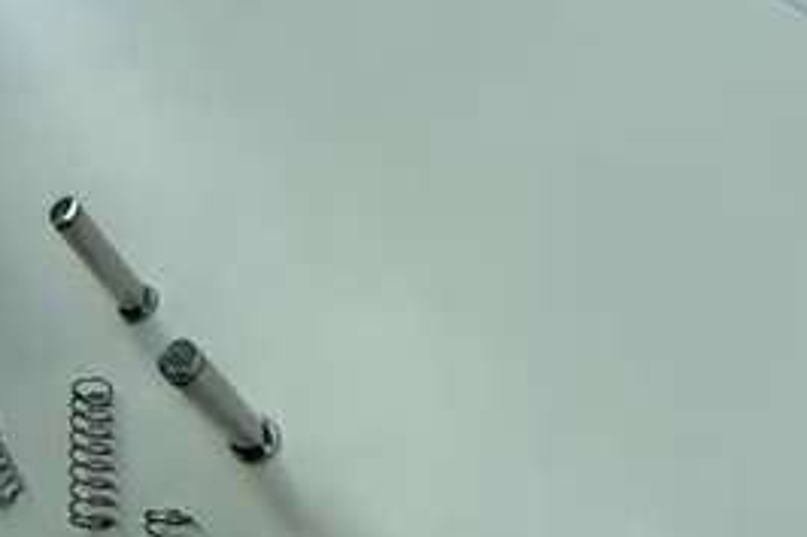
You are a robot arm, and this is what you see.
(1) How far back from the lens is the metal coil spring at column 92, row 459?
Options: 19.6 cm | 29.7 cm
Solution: 19.6 cm
